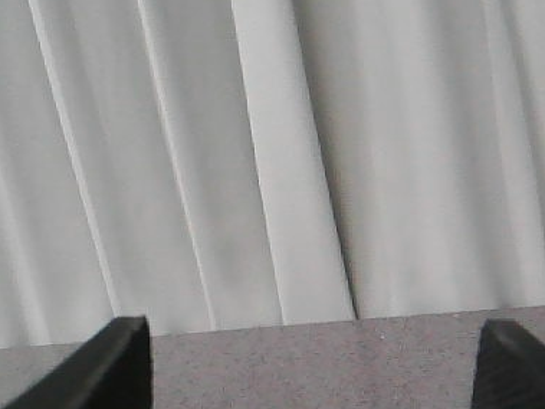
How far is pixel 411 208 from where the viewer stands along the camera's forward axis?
0.831m

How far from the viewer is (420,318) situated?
0.839m

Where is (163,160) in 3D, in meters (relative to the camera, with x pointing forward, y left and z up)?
(0.889, 0.135, 0.055)

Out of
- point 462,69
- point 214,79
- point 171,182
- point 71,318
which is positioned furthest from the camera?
point 71,318

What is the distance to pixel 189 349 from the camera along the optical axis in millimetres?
899

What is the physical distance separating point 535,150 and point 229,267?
396mm

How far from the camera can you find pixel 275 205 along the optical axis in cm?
85.3

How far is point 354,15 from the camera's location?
2.575ft

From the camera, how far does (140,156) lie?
2.919 feet

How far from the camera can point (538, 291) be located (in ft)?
2.660

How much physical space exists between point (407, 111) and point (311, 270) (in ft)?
0.739

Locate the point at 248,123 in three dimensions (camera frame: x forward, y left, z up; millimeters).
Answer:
(847, 29, 97)

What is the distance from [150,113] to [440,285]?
1.335 ft

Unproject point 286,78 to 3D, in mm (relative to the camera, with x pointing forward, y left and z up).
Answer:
(791, -16, 141)

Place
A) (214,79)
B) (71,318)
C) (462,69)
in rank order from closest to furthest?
(462,69)
(214,79)
(71,318)

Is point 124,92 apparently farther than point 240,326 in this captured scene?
No

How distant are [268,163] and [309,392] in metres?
0.266

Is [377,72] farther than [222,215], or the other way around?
[222,215]

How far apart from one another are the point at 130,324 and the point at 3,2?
0.834 meters

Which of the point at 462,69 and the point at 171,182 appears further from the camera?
the point at 171,182

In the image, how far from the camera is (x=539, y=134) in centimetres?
77.4

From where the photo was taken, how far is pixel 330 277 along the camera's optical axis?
863mm

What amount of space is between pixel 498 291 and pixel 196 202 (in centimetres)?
37.7
